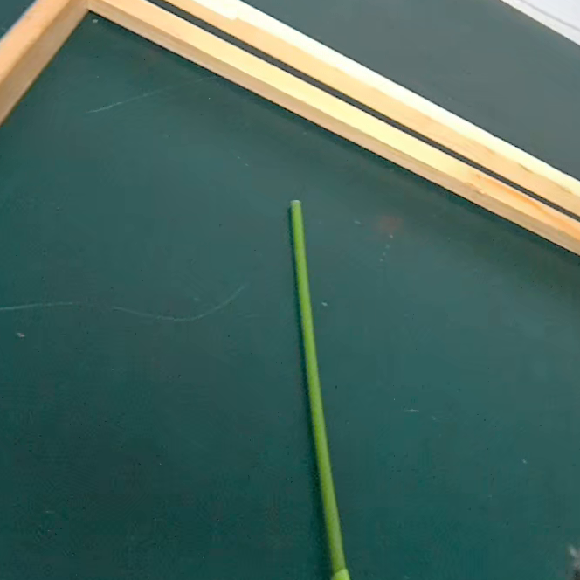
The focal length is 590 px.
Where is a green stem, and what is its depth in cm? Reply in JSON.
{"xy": [301, 268], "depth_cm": 28.0}
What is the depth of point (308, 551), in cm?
21.8
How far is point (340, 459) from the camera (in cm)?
24.1
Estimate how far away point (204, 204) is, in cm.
28.1
